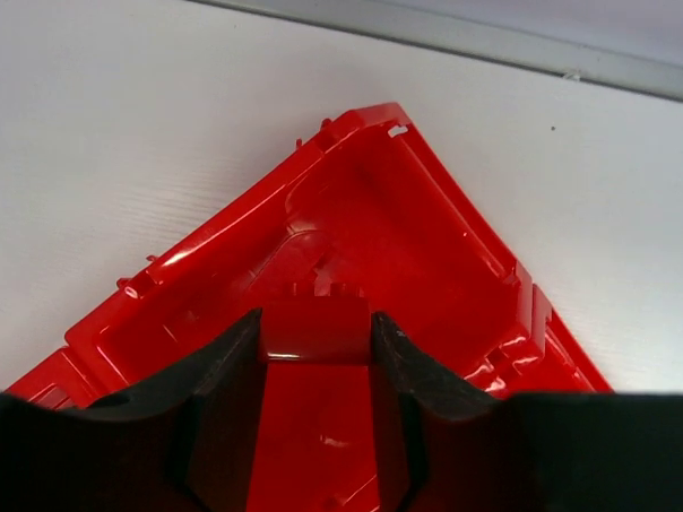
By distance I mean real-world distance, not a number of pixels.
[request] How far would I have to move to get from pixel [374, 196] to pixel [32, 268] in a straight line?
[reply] 18.7 cm
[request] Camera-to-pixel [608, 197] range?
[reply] 28.0 cm
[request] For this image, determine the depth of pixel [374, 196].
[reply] 24.5 cm
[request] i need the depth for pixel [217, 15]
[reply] 25.2 cm
